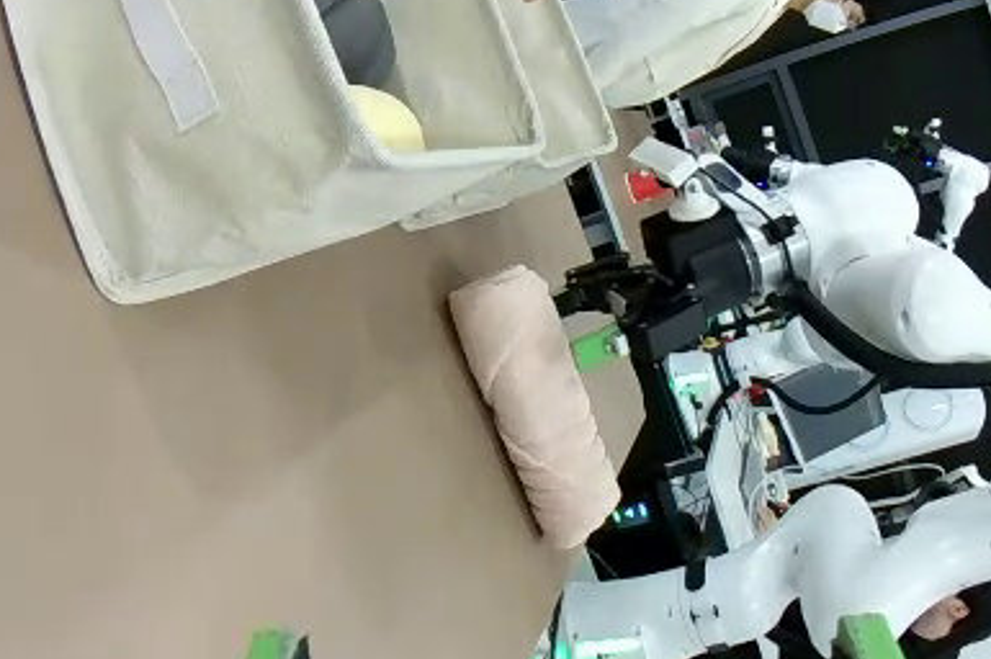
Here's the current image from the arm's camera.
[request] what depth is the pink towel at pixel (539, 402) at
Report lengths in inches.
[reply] Around 27.1 in.
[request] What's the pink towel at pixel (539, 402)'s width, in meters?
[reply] Something like 0.076 m.
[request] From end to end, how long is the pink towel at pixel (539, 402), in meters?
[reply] 0.214 m.
